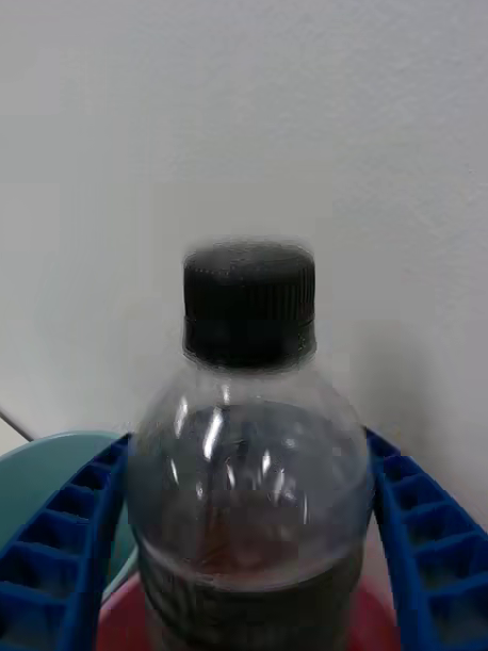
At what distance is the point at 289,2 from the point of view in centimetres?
13.0

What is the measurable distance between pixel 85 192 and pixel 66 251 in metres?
0.06

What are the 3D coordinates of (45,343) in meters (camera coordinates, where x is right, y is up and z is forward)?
(-0.189, -0.017, 0.397)

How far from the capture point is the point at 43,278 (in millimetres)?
329

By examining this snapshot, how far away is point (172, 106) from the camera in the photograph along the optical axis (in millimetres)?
172

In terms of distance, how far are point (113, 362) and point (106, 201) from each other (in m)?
0.13

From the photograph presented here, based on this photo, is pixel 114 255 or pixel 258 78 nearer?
pixel 258 78

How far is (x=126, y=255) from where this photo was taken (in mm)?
242

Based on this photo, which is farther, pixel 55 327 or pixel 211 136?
pixel 55 327

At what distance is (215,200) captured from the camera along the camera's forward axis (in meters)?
0.18

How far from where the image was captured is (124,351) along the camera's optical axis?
0.981ft

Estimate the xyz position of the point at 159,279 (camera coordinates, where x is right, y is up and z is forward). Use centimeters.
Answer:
(-4.7, 2.6, 23.3)

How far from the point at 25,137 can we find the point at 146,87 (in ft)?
0.39

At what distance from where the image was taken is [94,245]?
259 millimetres

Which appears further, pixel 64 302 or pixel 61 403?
pixel 61 403

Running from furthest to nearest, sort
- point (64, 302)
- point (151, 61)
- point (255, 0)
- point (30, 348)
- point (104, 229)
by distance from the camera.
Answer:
point (30, 348) → point (64, 302) → point (104, 229) → point (151, 61) → point (255, 0)

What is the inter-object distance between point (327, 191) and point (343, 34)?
0.05m

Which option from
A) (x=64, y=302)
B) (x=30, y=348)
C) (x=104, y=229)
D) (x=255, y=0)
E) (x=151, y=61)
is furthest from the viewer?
(x=30, y=348)

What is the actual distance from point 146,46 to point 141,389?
22.0 centimetres

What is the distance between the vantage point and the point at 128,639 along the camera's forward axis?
213 mm

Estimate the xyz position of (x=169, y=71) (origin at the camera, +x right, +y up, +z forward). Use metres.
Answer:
(-0.030, 0.102, 0.165)

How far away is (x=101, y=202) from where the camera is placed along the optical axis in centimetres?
23.3

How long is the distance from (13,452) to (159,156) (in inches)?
10.28
